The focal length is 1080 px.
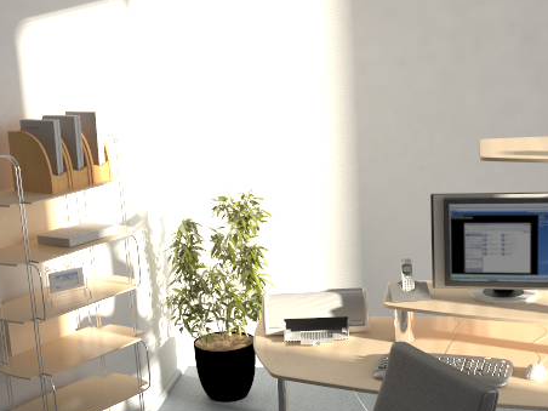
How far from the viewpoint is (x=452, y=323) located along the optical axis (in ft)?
14.9

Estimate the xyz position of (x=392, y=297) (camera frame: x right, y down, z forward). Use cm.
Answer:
(46, 37, 433)

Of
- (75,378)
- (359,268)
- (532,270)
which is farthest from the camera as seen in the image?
(359,268)

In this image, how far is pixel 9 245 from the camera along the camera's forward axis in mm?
4634

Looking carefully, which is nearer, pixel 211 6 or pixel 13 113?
pixel 13 113

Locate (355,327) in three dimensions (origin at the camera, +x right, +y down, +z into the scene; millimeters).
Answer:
(330, 501, 4440)

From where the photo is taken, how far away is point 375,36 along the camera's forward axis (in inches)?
226

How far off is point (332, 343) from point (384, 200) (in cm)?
170

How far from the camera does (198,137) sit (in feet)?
19.7

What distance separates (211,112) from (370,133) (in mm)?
868

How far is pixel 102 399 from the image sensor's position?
4.80 metres

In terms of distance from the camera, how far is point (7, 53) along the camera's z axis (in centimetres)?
464

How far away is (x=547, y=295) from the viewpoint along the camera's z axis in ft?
14.1

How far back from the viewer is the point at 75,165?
4.56 m

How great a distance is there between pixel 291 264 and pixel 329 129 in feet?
2.59

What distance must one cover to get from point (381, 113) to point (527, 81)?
0.74 metres

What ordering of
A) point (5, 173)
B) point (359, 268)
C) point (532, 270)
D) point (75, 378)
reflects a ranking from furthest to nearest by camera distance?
point (359, 268), point (75, 378), point (5, 173), point (532, 270)

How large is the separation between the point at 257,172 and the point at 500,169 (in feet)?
4.16

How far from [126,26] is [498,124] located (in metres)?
1.97

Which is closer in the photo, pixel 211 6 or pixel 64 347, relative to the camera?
pixel 64 347

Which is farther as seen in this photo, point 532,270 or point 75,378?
point 75,378

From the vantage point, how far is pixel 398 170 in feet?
19.2

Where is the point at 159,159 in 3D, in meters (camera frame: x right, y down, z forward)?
(-0.63, -0.25, 5.90)
